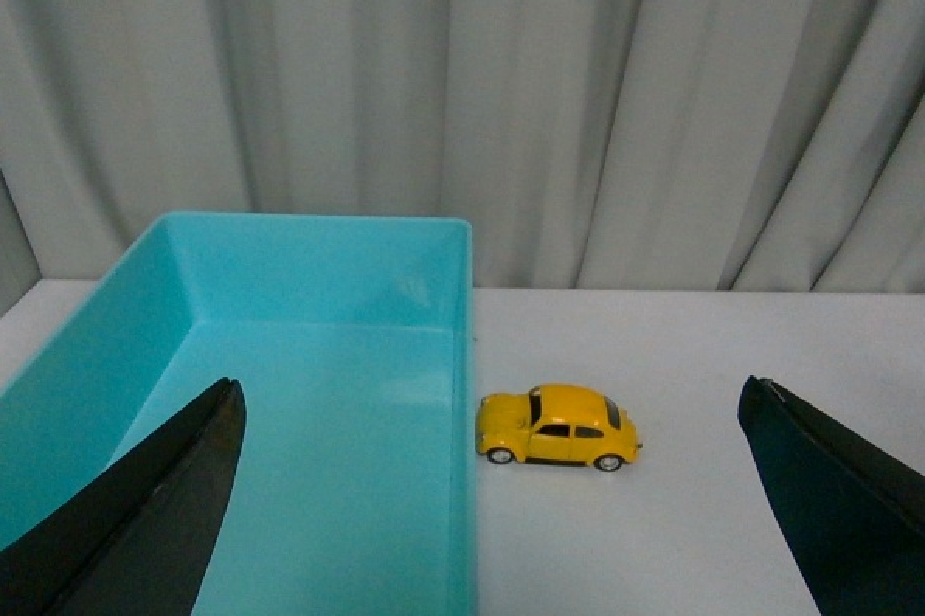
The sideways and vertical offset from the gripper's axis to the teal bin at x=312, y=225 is 9.5 cm left and 14.8 cm down.
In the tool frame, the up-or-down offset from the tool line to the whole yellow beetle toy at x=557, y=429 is 21.8 cm down.
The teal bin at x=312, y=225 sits 38.3 cm from the gripper's fingertips.
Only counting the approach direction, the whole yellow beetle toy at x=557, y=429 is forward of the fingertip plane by 20.1 cm.
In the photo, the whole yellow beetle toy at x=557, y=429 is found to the right of the gripper.
